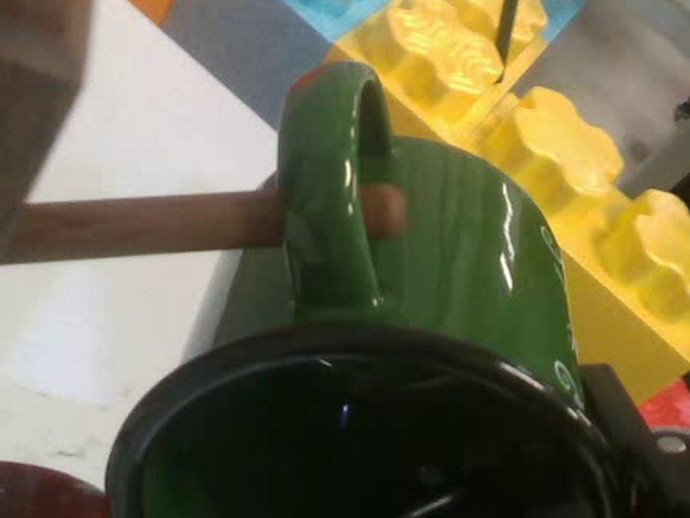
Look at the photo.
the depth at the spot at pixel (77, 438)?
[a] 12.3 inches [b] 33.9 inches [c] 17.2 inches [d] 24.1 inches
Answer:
c
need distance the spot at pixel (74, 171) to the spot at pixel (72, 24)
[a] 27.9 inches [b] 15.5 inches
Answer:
b
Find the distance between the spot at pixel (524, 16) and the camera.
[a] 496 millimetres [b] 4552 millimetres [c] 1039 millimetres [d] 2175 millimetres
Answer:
c
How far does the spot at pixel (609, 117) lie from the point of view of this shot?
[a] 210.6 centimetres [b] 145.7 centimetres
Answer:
a
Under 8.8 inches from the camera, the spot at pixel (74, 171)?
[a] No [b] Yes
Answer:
a
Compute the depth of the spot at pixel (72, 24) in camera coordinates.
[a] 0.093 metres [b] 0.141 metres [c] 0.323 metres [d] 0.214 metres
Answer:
b
